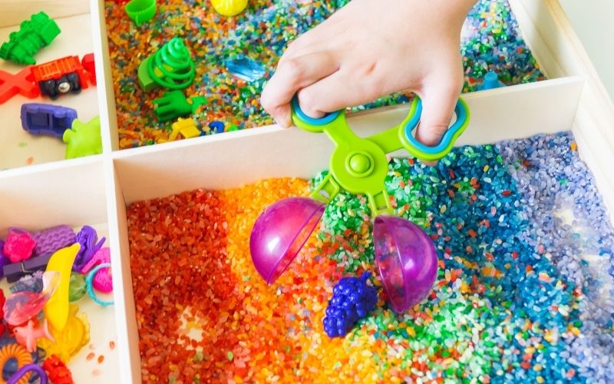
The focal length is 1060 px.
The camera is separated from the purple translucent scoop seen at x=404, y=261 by 22 inches.
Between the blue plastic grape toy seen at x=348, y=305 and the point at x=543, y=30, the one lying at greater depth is the point at x=543, y=30.
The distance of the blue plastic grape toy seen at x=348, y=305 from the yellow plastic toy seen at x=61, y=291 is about 6 inches.
